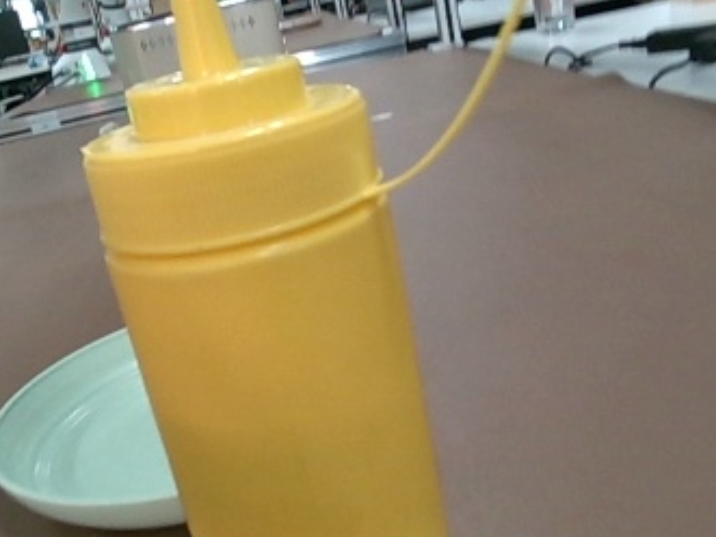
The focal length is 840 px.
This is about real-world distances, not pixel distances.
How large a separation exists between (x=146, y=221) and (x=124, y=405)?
29.5 cm

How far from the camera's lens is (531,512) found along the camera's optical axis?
0.967ft

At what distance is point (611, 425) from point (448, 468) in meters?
0.068

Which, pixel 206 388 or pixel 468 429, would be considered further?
pixel 468 429

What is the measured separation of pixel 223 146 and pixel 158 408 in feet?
0.202

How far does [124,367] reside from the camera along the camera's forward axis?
17.75 inches

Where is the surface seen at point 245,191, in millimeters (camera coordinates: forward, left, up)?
(143, 19, 13)

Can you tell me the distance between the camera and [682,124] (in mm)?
766

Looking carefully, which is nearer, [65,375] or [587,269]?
[65,375]

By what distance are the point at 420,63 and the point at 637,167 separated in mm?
917

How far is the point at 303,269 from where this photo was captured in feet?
0.490

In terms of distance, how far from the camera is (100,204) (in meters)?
0.156

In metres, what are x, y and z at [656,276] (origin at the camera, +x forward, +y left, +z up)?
(0.467, -0.164, -0.004)

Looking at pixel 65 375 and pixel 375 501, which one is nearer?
pixel 375 501

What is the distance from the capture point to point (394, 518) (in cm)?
18.0

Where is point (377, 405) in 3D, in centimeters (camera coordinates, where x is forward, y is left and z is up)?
(16.9, -0.4, -2.8)

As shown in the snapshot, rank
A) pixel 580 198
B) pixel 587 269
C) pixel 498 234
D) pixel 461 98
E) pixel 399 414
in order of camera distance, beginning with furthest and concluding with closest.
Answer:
1. pixel 461 98
2. pixel 580 198
3. pixel 498 234
4. pixel 587 269
5. pixel 399 414

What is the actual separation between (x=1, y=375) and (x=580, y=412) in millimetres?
354

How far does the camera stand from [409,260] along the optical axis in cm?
56.7

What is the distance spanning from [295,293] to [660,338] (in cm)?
29.3

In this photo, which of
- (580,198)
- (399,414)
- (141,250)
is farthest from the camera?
(580,198)

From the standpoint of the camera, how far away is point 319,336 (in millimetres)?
155

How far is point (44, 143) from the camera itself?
5.030 feet
